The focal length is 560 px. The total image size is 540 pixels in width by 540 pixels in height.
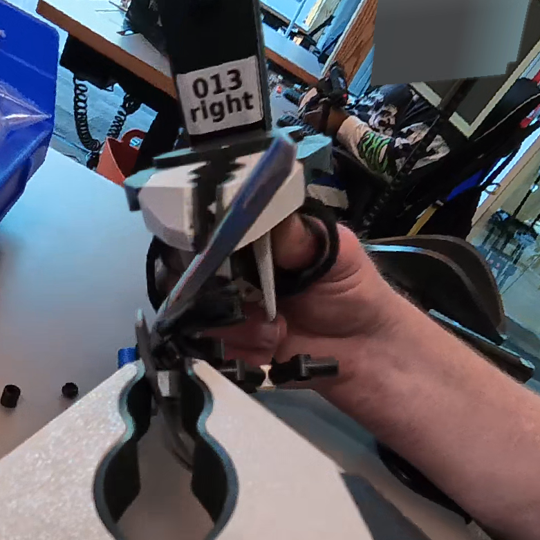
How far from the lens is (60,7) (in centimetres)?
147.9

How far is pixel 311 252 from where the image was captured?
0.25 meters

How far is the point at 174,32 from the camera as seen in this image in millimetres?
293

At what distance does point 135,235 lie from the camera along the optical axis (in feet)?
1.46

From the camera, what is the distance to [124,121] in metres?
2.67

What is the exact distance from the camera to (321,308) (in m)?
0.30

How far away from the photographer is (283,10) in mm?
5598
